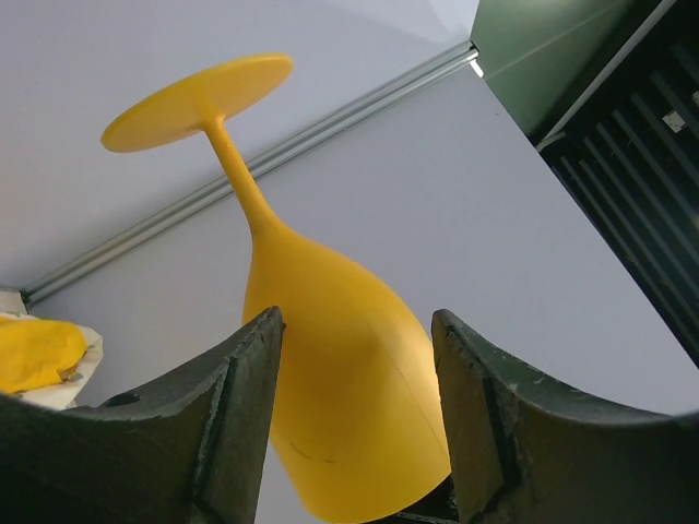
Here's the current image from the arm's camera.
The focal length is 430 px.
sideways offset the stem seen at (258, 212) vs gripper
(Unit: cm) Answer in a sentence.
The TCP must translate sideways to align with the stem seen at (258, 212), by 4.2 centimetres left.
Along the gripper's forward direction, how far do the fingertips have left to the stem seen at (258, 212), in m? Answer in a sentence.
The axial distance from the jaws to the stem seen at (258, 212) is 0.050 metres.
